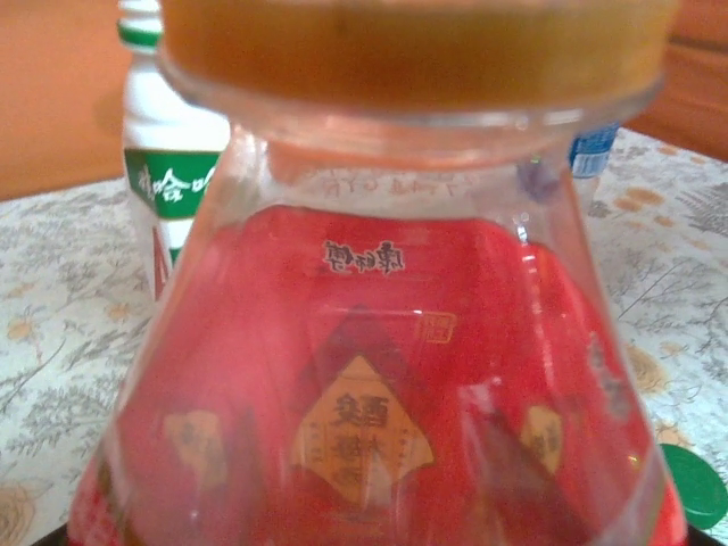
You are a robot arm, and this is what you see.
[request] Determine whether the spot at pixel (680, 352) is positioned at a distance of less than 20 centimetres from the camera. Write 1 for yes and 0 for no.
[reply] 0
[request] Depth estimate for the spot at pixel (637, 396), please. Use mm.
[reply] The spot at pixel (637, 396) sits about 273 millimetres away.
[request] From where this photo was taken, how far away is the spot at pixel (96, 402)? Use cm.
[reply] 24.8 centimetres or so.
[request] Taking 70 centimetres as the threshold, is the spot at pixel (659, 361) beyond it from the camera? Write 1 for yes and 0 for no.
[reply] 0
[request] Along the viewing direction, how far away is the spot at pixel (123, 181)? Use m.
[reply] It's 0.450 metres away.
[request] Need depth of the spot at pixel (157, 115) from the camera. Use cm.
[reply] Maybe 15.4 centimetres.
